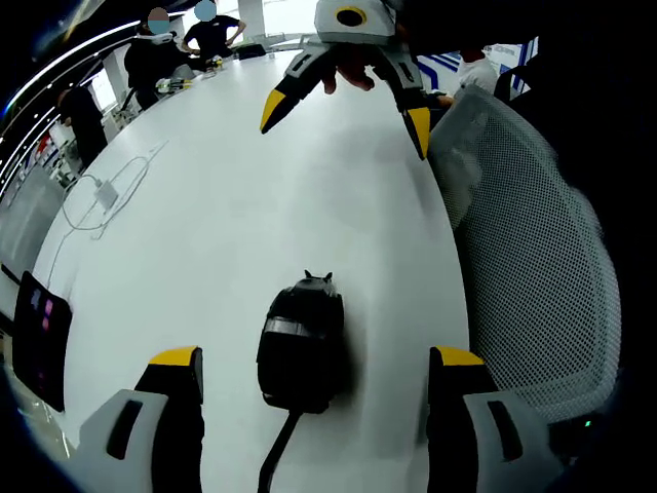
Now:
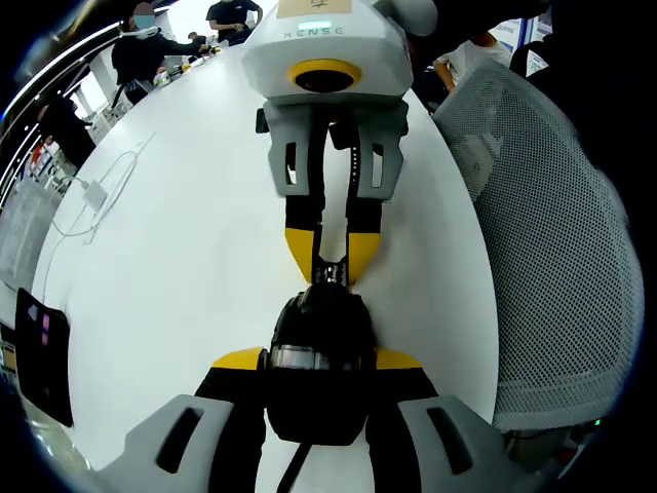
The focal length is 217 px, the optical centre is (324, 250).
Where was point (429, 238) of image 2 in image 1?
[407, 253]
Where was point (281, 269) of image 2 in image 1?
[277, 273]
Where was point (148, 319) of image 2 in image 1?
[154, 310]
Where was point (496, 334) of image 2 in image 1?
[468, 339]
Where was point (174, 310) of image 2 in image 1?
[180, 303]
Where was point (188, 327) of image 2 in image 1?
[192, 318]
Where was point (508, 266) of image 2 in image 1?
[482, 279]
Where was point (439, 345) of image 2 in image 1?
[412, 345]
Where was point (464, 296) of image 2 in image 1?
[436, 303]
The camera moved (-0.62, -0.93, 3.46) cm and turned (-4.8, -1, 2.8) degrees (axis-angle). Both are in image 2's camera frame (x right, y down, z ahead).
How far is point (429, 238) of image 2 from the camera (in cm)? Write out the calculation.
In image 1: (407, 253)
Lens distortion: too large to triangulate
Estimated depth ≈ 19.2 cm
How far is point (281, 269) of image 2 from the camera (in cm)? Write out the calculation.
In image 1: (277, 273)
Lens distortion: small
With the camera's turn undone = (277, 273) rotated by (4.8, 1, -2.8) degrees = (282, 257)
Parallax in y = 257 - 269 = -12 px
Pixels from centre = 257 - 250 = 7 px
Depth = (focal length * move down - pixels from centre * move ahead) / parallax = (217 * (-0.93) - 7 * 3.46) / (-12) = (-201.81 - 24.22) / (-12) = -226.03 / (-12) = 18.8 cm
